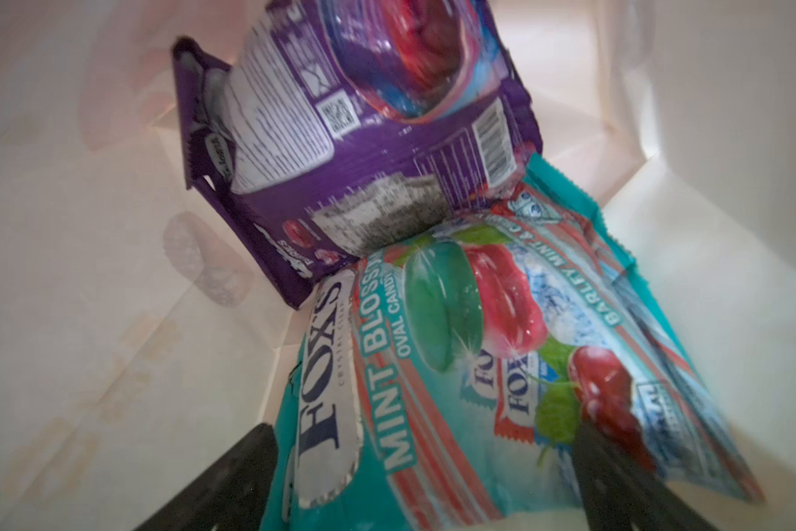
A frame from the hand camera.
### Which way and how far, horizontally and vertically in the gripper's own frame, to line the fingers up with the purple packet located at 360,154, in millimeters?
To line the gripper up with the purple packet located at 360,154 in its own frame, it should move 23 millimeters left and 71 millimeters up.

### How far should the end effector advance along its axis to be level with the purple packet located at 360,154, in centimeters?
The purple packet located at 360,154 lies ahead of the gripper tips, along the gripper axis, by 5.9 centimeters.

